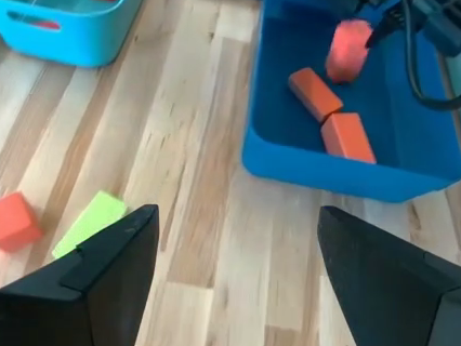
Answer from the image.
**Is the orange-red bar block at (311, 89) leftwards compared to the claw?
1) No
2) Yes**
1

**is the small teal bin at (65, 27) left of the jaws
1) No
2) Yes**
2

**Lateral shift needed to align the end effector with the orange block at (12, 228)?
1) left by 6.1 in
2) right by 6.1 in**
1

**Along the gripper's axis, how far is the small teal bin at (65, 27) ahead of the jaws?
1) 9.2 in
2) 5.4 in**
1

**Ignoring left-right and up-down, how far ahead of the fingers along the gripper's pointing direction is the orange block at (12, 228)?
1) 4.8 in
2) 2.3 in
3) 1.1 in**
1

**How far in the gripper's pointing direction does the orange-red bar block at (311, 89) lie beyond the fingertips?
1) 22.6 in
2) 11.1 in**
2

